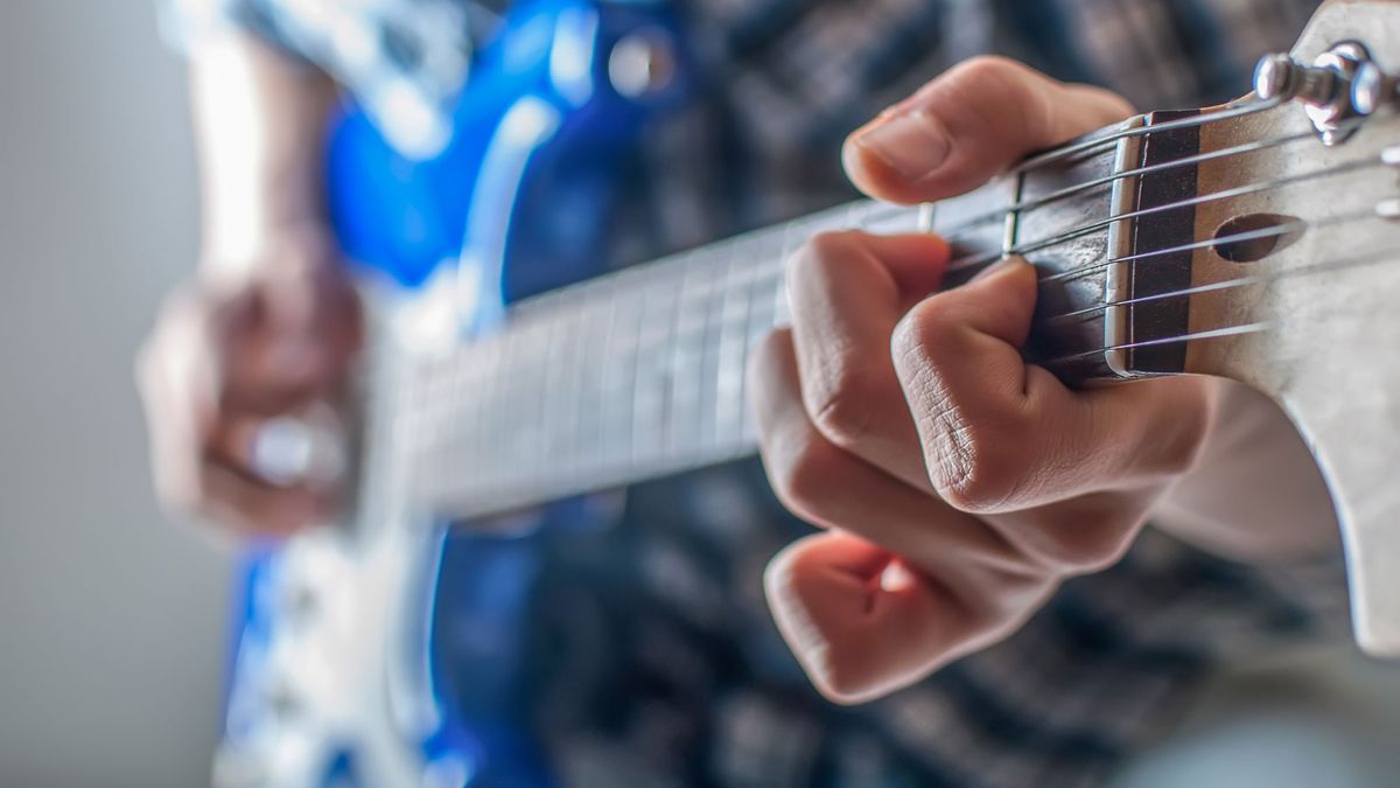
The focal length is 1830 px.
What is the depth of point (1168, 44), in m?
0.51
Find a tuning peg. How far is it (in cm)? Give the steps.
Pixel: (1321, 88)
Edges: (1254, 75), (1386, 98)
Size in pixels = sqrt((1386 - 1254)**2 + (98 - 75)**2) = 134 px
Physical size ~ 2.0 cm
Depth = focal length * physical size / size in pixels = 1830 * 2.0 / 134 = 27.3 cm
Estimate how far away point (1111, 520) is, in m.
0.33
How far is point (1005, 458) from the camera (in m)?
0.30
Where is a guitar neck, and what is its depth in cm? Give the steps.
Pixel: (680, 354)
Edges: (390, 448), (1106, 208)
Size in pixels = sqrt((1106 - 390)**2 + (448 - 208)**2) = 755 px
Physical size ~ 21.0 cm
Depth = focal length * physical size / size in pixels = 1830 * 21.0 / 755 = 50.9 cm
